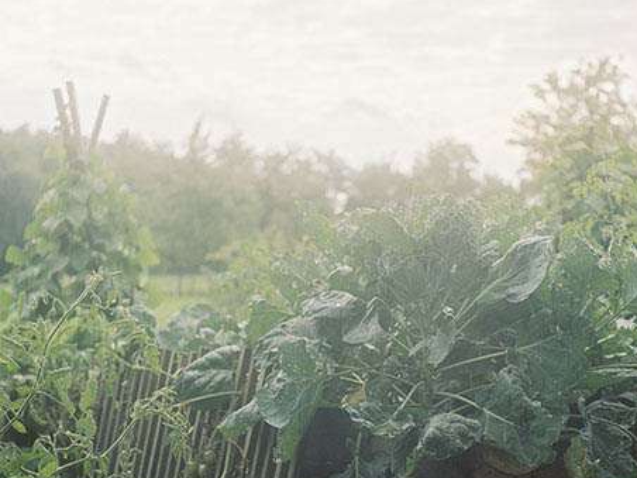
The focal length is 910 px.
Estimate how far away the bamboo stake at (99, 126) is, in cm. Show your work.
Endpoints: (107, 94), (90, 151)
Physical span ≈ 31.4 cm
Span in pixels = √((107 − 90)² + (151 − 94)²) = 59 px
Distance from the camera = focal length × physical span ÷ span in pixels = 910 × 31.4 ÷ 59 = 484.3 cm
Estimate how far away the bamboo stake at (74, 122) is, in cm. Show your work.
Endpoints: (70, 80), (79, 155)
Physical span ≈ 39.2 cm
Span in pixels = √((79 − 70)² + (155 − 80)²) = 76 px
Distance from the camera = focal length × physical span ÷ span in pixels = 910 × 39.2 ÷ 76 = 469.4 cm
